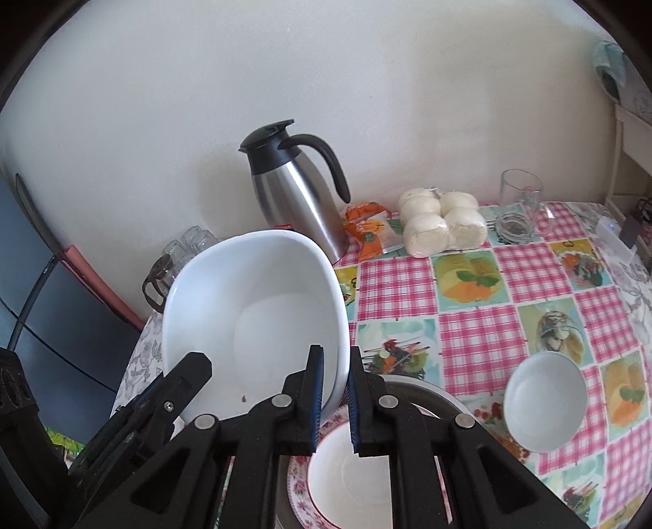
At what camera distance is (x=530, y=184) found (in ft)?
0.98

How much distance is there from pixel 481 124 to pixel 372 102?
0.22 metres

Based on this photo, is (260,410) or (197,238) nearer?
(260,410)

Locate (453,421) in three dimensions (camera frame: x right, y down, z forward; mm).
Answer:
(40, 44, 66)

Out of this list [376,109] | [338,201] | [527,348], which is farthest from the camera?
[338,201]

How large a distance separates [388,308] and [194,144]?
561 millimetres

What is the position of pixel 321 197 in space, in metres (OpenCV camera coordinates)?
(-0.015, -0.150, 0.404)

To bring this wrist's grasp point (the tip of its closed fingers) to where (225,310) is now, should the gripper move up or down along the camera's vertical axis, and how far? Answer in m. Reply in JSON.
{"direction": "up", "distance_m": 0.021}

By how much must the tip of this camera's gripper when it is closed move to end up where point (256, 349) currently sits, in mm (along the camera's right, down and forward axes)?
(-50, 5, 28)

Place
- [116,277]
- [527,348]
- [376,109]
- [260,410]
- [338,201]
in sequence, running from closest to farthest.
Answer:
[260,410] < [527,348] < [376,109] < [338,201] < [116,277]

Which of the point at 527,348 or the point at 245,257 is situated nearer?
the point at 245,257

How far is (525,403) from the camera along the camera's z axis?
7.70 inches

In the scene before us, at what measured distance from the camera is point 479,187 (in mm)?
451

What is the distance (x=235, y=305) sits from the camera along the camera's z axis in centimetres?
16.2

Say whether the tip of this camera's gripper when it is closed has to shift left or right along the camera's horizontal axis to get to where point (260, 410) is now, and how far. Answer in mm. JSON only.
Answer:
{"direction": "left", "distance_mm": 24}

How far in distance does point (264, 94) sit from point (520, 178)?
0.50 metres

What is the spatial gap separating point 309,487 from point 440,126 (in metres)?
0.60

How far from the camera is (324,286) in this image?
12.5cm

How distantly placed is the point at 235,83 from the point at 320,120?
0.20m

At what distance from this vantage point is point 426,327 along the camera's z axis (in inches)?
13.08

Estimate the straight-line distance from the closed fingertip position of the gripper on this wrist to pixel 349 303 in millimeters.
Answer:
277

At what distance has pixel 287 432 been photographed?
66 mm

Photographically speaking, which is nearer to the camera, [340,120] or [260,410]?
[260,410]

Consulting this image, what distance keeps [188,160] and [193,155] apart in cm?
2.4

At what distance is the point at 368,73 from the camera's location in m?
0.32

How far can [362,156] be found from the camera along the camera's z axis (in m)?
0.46

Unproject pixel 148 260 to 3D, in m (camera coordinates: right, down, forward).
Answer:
(-0.741, -0.107, 0.819)
